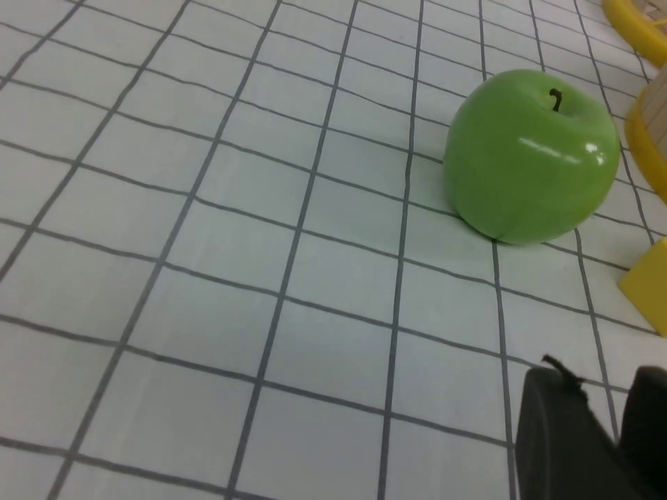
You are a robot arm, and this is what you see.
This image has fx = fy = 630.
Of point (309,32) and point (602,352), the more distant from the viewpoint is point (309,32).
Relative to the camera, point (535,337) sits at a depth of twenty-seven centimetres.
Between point (272,173) and point (535,337), the distance is fourteen centimetres.
